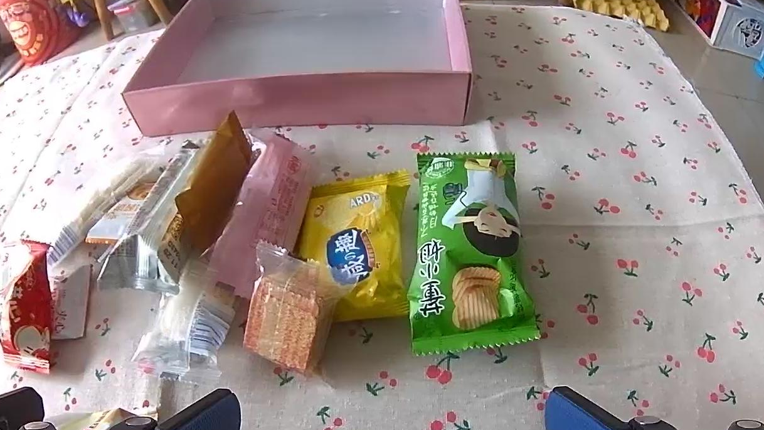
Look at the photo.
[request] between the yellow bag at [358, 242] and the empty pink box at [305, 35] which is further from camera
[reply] the empty pink box
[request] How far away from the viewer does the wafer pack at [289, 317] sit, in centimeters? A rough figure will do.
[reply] 21 cm
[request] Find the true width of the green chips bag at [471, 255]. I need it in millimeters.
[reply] 49 mm
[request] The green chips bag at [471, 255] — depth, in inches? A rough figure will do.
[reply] 8 in
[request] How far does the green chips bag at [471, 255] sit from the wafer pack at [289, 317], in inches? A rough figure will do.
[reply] 3 in
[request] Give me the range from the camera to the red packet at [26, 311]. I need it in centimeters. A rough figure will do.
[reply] 21 cm
